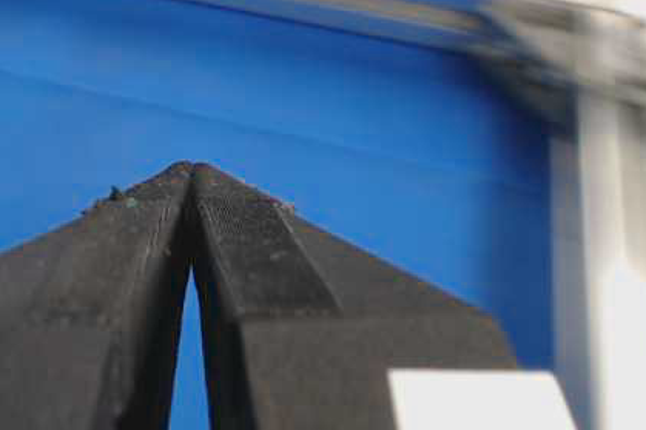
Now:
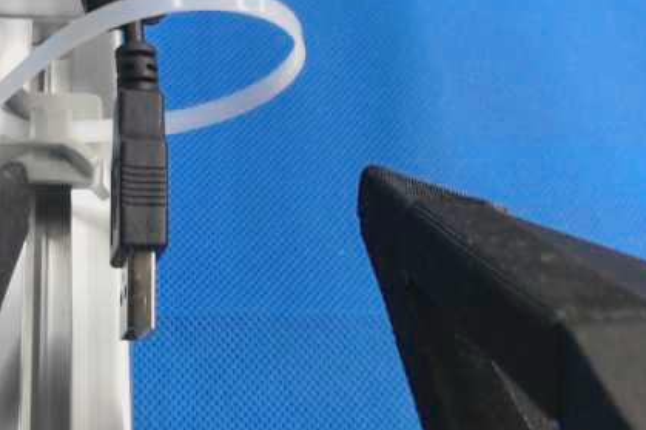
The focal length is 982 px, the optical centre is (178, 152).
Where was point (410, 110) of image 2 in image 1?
out of view
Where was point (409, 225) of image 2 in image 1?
on the gripper
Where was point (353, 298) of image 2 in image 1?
out of view
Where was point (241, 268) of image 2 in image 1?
out of view
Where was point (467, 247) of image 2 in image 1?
on the gripper
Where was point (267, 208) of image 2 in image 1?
out of view
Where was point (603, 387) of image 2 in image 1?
on the gripper
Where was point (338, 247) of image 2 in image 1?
out of view
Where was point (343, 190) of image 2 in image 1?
out of view
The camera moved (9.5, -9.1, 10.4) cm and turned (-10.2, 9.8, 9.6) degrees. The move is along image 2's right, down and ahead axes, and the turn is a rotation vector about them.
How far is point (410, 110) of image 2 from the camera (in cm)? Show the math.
Same point in image 1: out of view, so can't triangulate
Estimated depth ≈ 24.8 cm
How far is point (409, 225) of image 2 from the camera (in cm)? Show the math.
Same point in image 1: it moves with the camera, so can't triangulate
Estimated depth ≈ 12.9 cm
